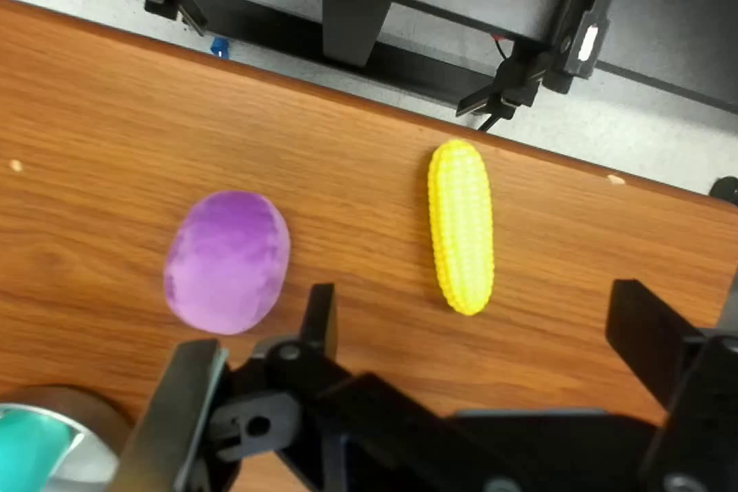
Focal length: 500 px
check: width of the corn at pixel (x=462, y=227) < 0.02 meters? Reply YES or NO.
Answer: NO.
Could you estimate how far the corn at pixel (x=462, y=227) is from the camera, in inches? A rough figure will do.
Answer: The camera sees the corn at pixel (x=462, y=227) at a depth of 11 inches.
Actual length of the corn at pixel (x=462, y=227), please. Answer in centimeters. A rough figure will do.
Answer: The estimated length of the corn at pixel (x=462, y=227) is 10 centimeters.
